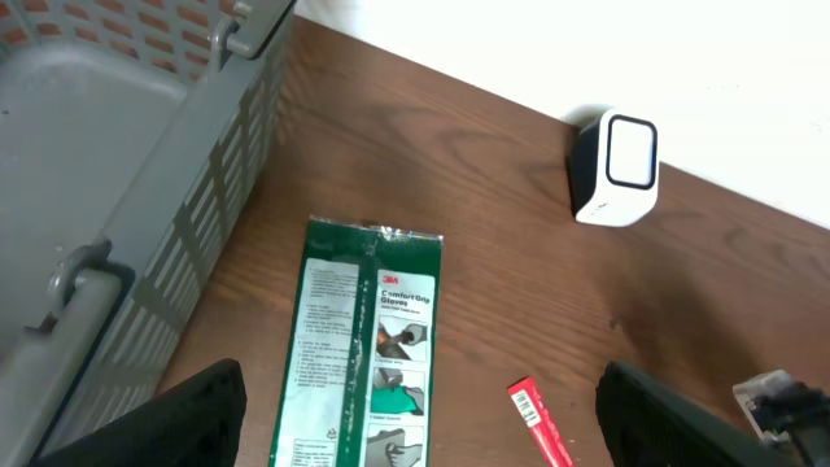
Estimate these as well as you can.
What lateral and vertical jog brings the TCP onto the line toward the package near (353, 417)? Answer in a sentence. To line the gripper up with the package, it should move 5.9 centimeters to the left and 24.2 centimeters down.
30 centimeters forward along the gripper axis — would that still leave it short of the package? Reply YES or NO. NO.
